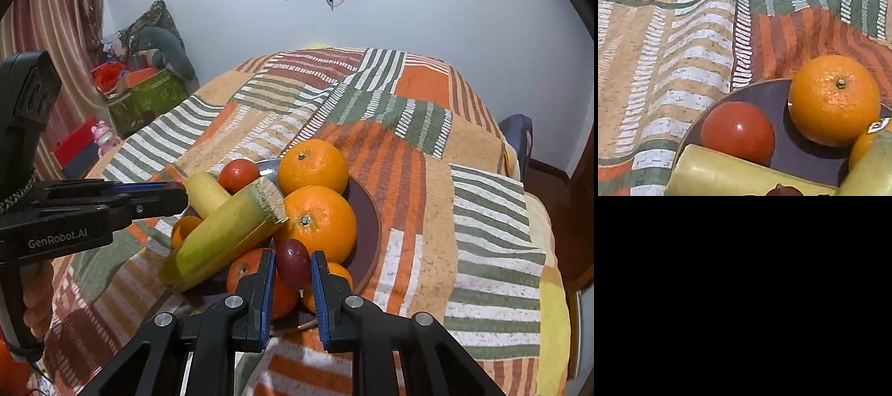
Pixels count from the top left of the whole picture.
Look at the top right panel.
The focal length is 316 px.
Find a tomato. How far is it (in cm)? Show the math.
Location: (738, 131)
Edges: (705, 118), (775, 139)
Size in pixels = sqrt((775 - 705)^2 + (139 - 118)^2) = 73 px
Real size ≈ 4.4 cm
Distance = focal length * real size / size in pixels = 316 * 4.4 / 73 = 19.0 cm
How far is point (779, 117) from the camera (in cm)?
23.7
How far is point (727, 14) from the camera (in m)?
0.289
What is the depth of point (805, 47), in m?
0.306
